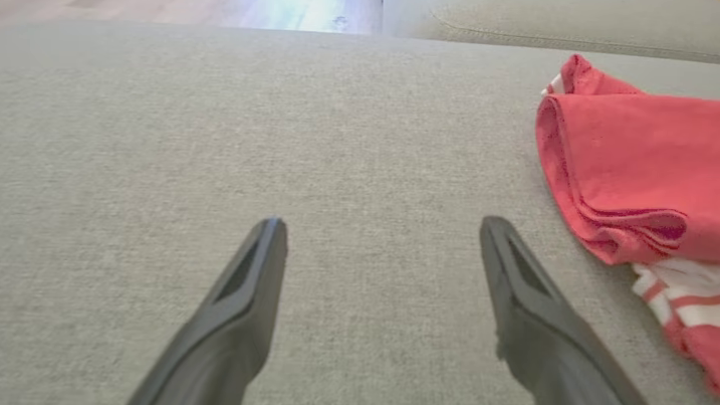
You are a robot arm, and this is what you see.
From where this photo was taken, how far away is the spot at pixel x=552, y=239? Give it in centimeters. 21.2cm
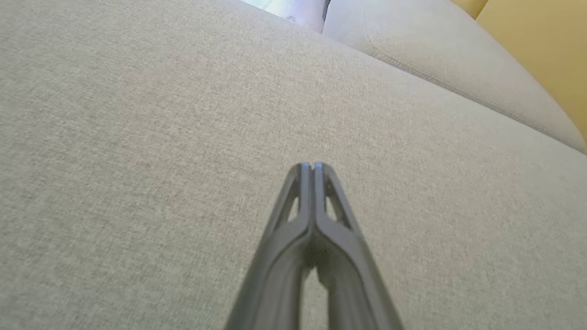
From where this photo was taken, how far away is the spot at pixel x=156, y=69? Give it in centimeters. 24.3cm
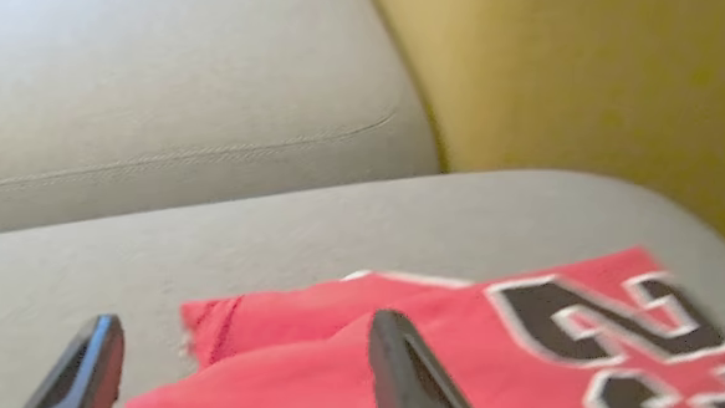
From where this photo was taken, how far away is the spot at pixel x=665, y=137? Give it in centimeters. 50.6cm
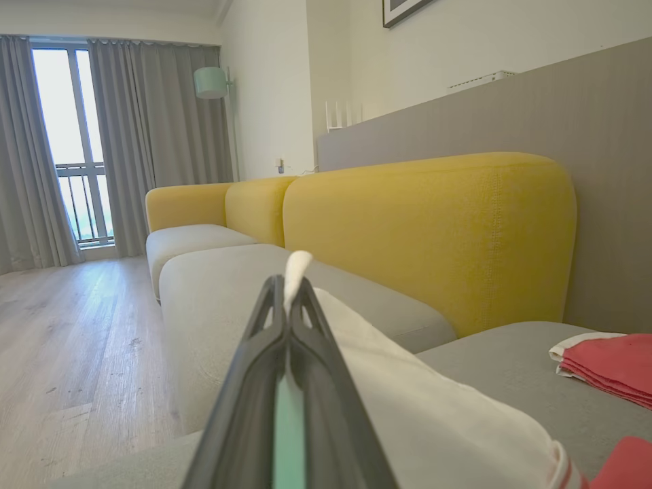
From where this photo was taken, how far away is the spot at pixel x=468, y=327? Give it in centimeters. 76.0cm
